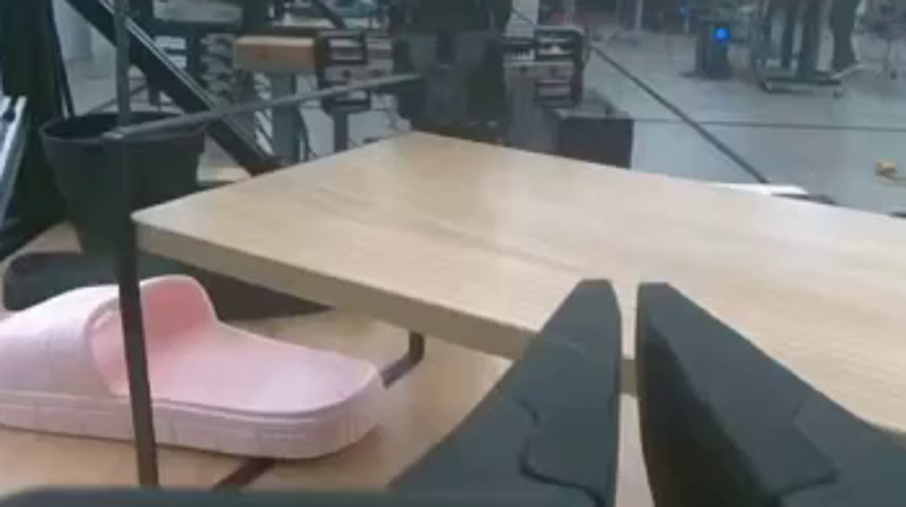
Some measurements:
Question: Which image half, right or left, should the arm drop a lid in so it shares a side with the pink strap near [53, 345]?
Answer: left

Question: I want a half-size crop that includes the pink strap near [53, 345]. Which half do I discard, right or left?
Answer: right

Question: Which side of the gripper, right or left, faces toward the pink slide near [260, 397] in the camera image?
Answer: left

